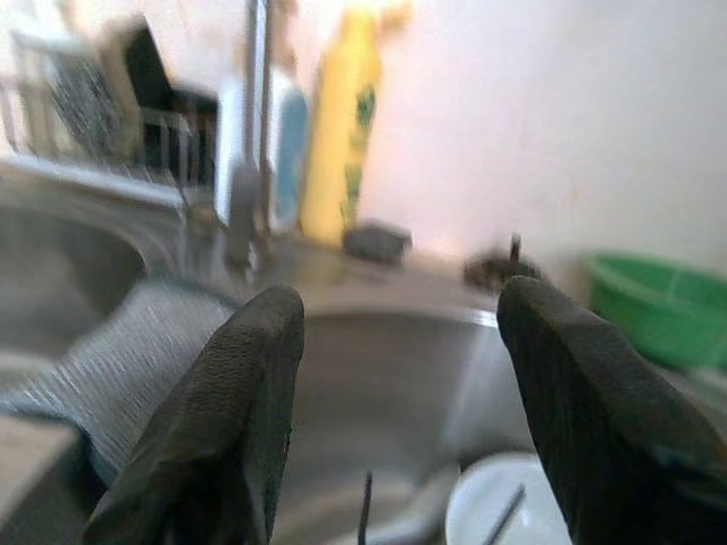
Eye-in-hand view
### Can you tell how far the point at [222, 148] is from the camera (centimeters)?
Around 38.5 centimeters.

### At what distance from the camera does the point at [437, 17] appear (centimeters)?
Around 37.9 centimeters.

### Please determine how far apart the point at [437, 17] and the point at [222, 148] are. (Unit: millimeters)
Around 210 millimeters.

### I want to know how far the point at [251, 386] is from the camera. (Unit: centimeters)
Around 6.2 centimeters.

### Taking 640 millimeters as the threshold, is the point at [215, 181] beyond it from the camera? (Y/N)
N.

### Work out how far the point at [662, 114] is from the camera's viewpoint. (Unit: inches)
Around 14.7 inches.

